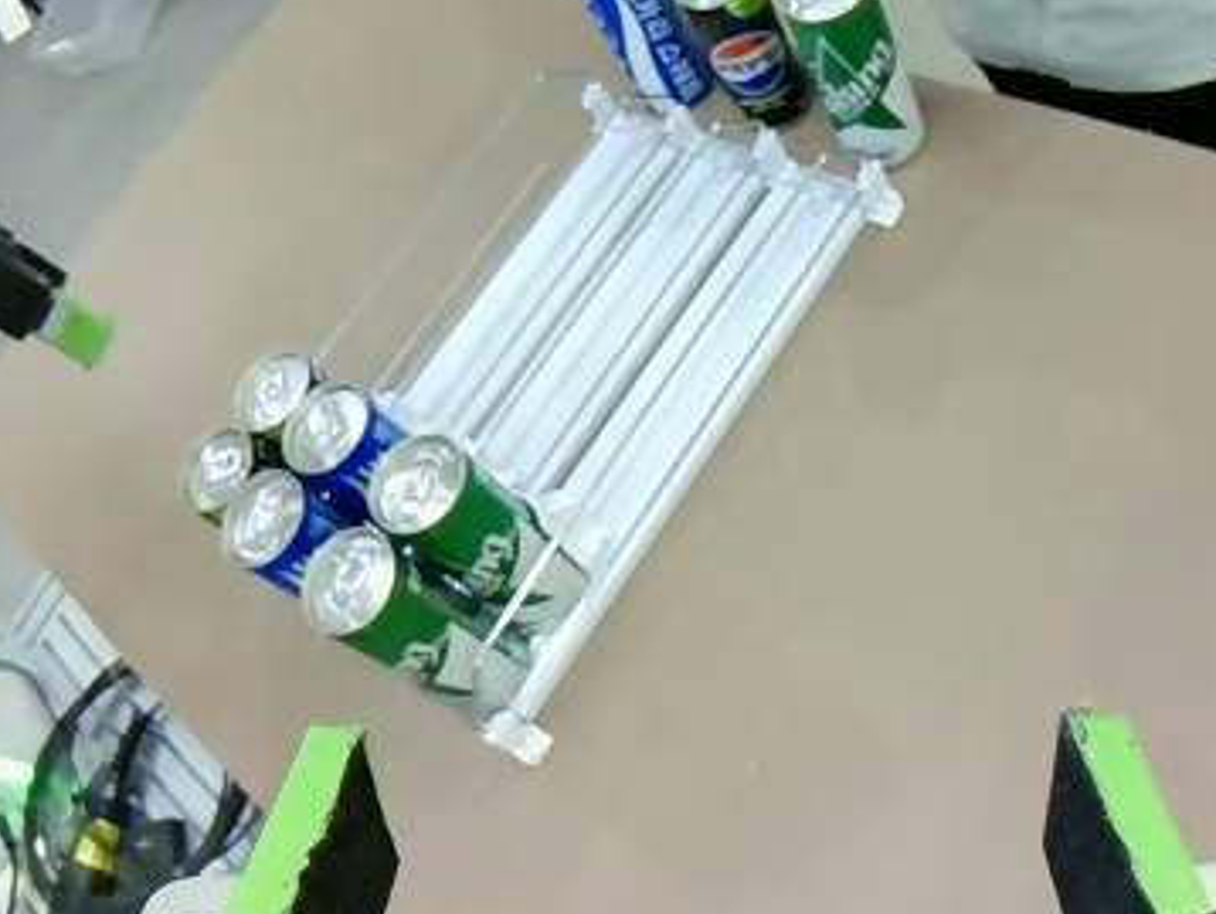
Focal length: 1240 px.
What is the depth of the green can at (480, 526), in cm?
58.5
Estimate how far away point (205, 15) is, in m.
2.97
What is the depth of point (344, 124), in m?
0.96
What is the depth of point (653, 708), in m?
0.61
